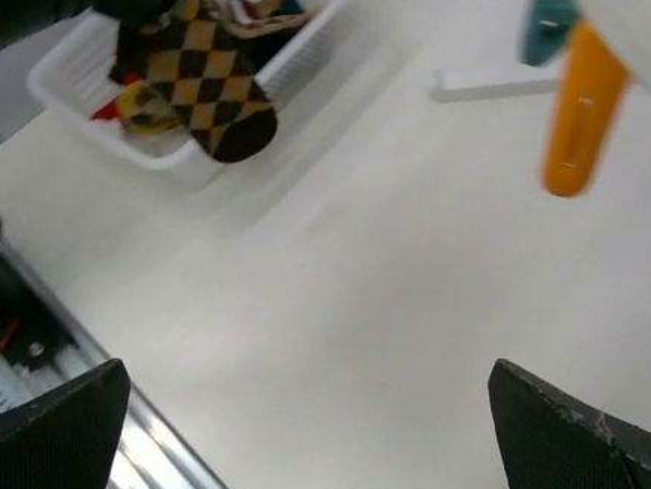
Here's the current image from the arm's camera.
Along the camera's viewing axis, the orange clip at (596, 77) is 5.7 inches out.
Relative to my fingers, the orange clip at (596, 77) is on my right.
